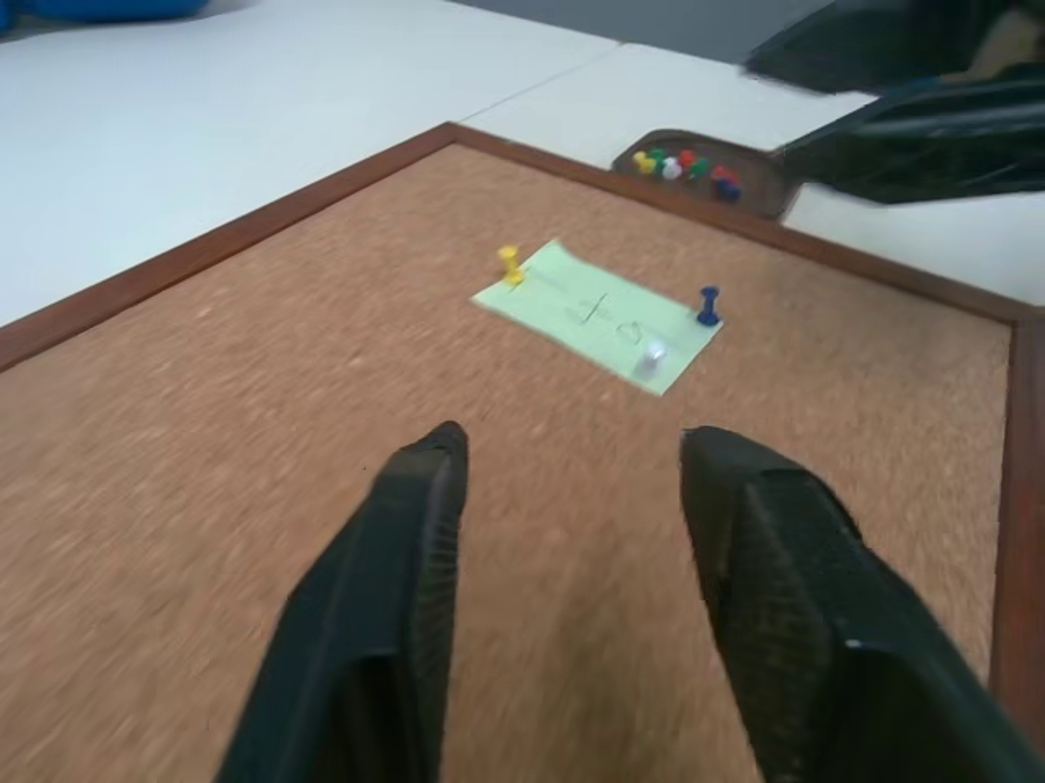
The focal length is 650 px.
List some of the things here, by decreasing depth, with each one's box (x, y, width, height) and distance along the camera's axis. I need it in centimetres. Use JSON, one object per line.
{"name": "brown tray", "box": [612, 129, 188, 90], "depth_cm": 31.5}
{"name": "blue push pin", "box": [714, 178, 27, 24], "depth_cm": 30.7}
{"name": "yellow push pin", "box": [498, 246, 28, 39], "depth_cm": 23.2}
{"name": "blue push pin", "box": [696, 285, 24, 41], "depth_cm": 22.5}
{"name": "green paper note", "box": [472, 241, 250, 155], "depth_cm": 22.4}
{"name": "white push pin", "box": [638, 341, 28, 36], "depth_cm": 20.9}
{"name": "brown cork board", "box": [0, 145, 1011, 638], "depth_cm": 16.4}

